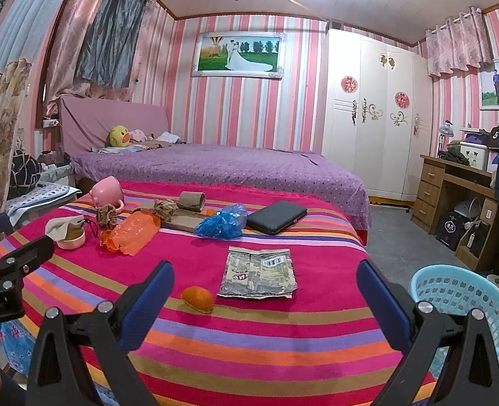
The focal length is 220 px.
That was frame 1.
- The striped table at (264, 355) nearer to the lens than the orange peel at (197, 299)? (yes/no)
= yes
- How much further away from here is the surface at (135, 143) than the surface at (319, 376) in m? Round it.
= 1.9
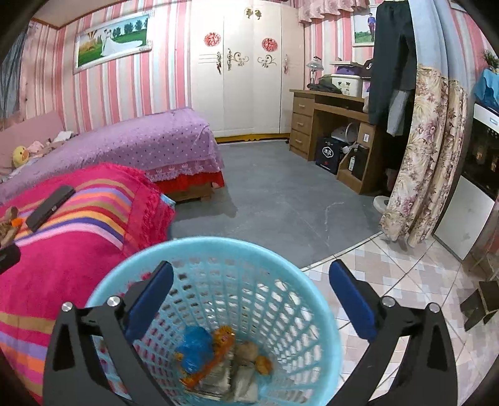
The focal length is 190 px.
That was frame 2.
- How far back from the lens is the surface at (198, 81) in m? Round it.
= 1.9
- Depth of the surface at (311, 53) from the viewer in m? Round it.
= 2.0
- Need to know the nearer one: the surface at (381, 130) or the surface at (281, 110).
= surface at (381, 130)
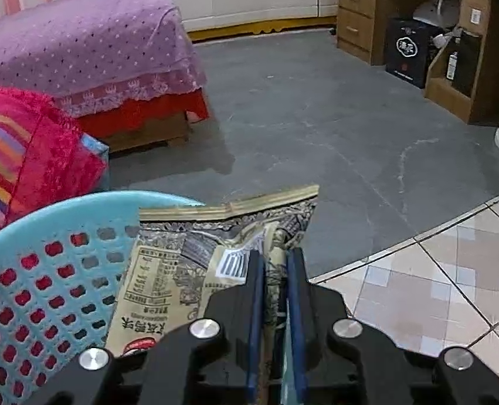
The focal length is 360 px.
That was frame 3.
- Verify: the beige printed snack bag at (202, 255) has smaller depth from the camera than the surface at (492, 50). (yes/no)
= yes
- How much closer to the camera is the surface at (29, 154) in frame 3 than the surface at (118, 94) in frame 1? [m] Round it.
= 1.5
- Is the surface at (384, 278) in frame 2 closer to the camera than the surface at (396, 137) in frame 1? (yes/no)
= yes
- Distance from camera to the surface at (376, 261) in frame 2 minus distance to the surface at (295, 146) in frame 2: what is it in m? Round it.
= -1.3
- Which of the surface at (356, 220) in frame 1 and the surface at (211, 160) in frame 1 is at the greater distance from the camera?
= surface at (211, 160) in frame 1
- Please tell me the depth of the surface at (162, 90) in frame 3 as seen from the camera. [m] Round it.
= 1.0
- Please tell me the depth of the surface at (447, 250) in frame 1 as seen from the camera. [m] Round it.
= 1.3
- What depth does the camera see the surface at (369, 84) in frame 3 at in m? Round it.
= 1.6
